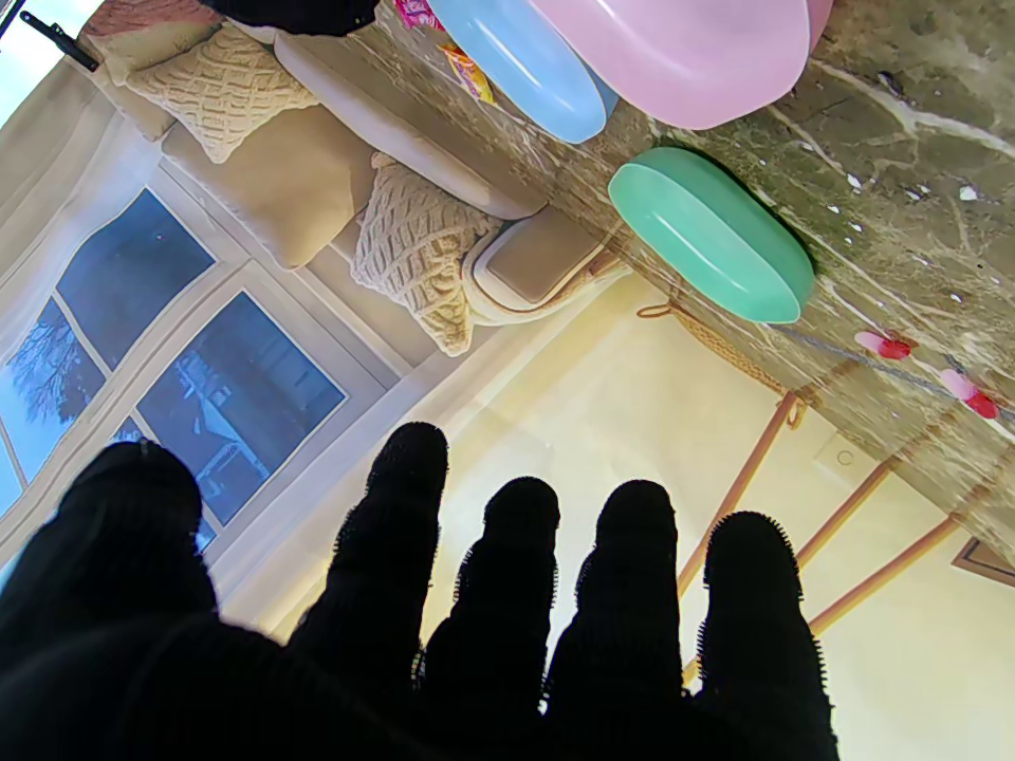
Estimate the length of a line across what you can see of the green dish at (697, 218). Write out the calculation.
True size: about 12.2 cm
Edge pixels: (633, 158), (799, 313)
Apparent size = sqrt((799 - 633)^2 + (313 - 158)^2) = 227 px
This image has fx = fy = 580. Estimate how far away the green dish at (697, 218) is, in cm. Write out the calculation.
Distance from the camera = focal length * true size / apparent size = 580 * 12.2 / 227 = 31.2 cm
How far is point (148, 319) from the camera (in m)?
0.789
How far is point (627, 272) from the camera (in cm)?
60.3
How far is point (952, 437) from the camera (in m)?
0.354
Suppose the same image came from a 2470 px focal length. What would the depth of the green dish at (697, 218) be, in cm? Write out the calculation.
Distance from the camera = focal length * true size / apparent size = 2470 * 12.2 / 227 = 132.7 cm
